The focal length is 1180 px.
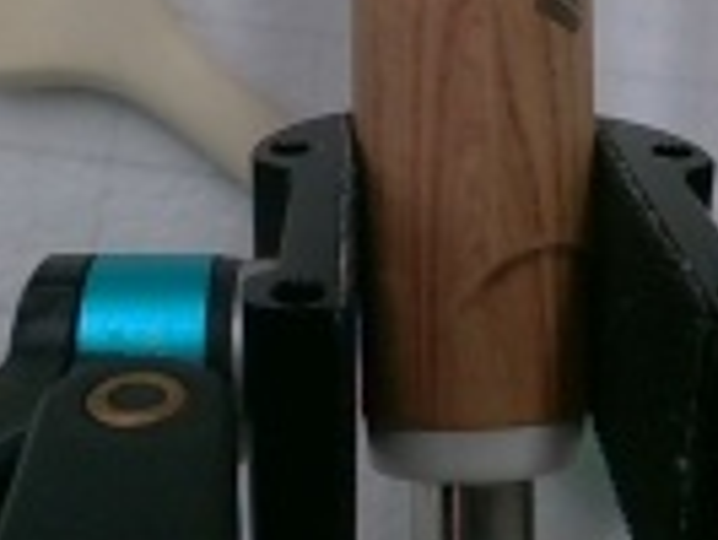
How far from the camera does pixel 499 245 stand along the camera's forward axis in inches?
3.54

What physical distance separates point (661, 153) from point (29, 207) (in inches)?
3.24

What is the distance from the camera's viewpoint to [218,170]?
0.470ft

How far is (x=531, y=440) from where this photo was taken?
3.61 inches

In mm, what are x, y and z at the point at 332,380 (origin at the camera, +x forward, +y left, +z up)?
(77, 2, -7)

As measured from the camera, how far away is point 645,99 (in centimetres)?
14.3

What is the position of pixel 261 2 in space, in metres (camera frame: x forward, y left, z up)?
(0.146, 0.012, 0.034)

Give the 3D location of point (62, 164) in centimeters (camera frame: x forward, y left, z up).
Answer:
(14.5, 3.7, 1.3)

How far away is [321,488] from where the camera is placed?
0.079 m

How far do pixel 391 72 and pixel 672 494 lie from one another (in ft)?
0.122

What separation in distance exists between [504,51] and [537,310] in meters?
0.020

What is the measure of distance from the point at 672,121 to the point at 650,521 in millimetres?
71

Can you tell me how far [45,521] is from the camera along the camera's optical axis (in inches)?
2.35

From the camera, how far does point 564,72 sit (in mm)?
92

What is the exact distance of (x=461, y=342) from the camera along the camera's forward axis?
0.090 metres

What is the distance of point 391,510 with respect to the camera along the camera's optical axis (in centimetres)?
14.0

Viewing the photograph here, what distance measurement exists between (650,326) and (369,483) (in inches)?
2.53
